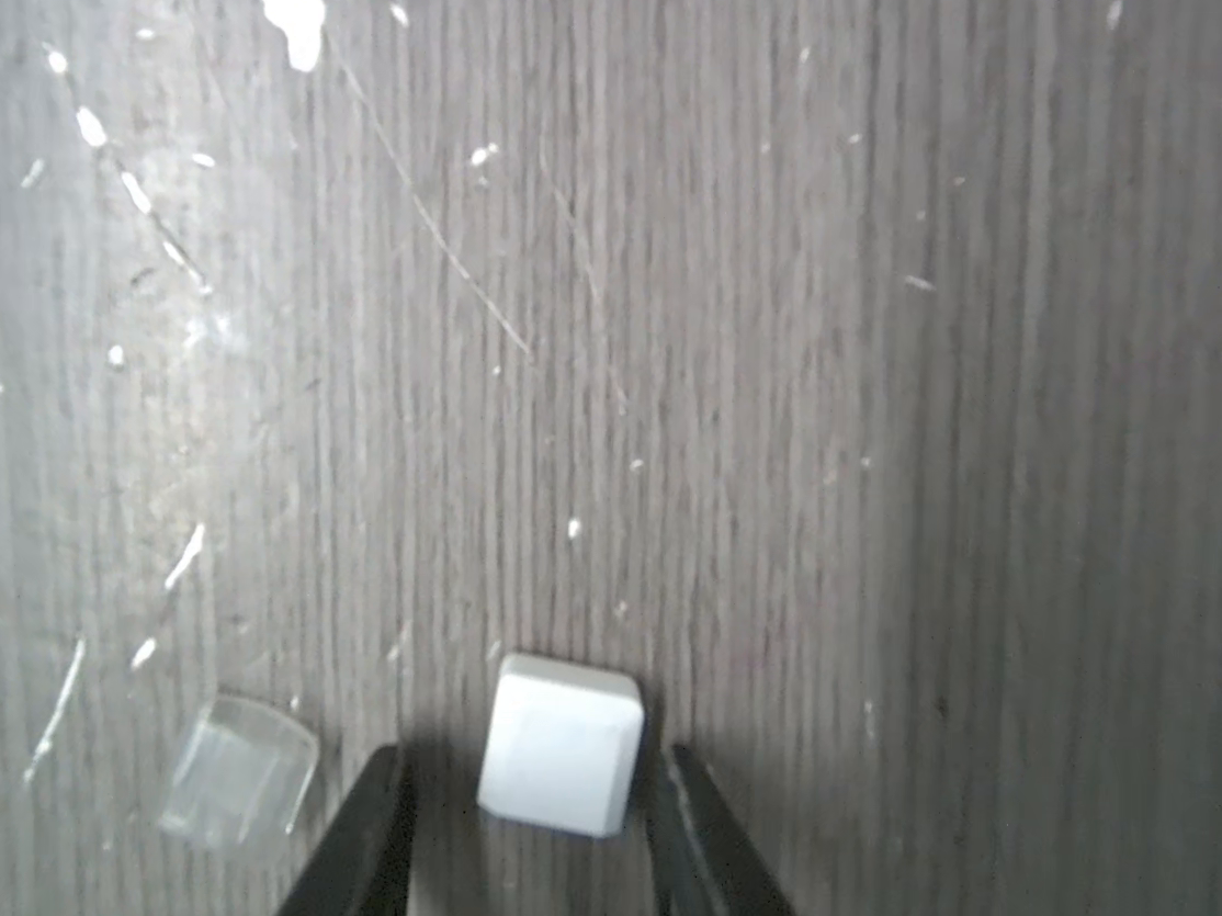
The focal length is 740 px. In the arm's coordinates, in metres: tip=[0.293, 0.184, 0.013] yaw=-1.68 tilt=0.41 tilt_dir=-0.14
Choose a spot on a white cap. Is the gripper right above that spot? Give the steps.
White cap: at (559, 750)
Spot straight below the gripper: (551, 781)
Error right in the picture ≈ 0.001 m
Error up in the picture ≈ 0.006 m
Picture right, in the arm's axes = (cos(yaw), sin(yaw)) = (cos(-1.68), sin(-1.68)) = (-0.109, -0.994)
Picture up, in the arm's axes = (-sin(yaw), cos(yaw)) = (0.994, -0.109)
Move = error right * picture right + error up * picture up = 0.001 * (-0.109, -0.994) + 0.006 * (0.994, -0.109) = (0.006, -0.002) m
Goal = tip + move = (0.293, 0.184) + (0.006, -0.002) = (0.299, 0.182) m
Length of the move = sqrt(0.006^2 + (-0.002)^2) = 0.006 m
Lined up (within 0.02 m)? 0.006 < 0.02, so yes
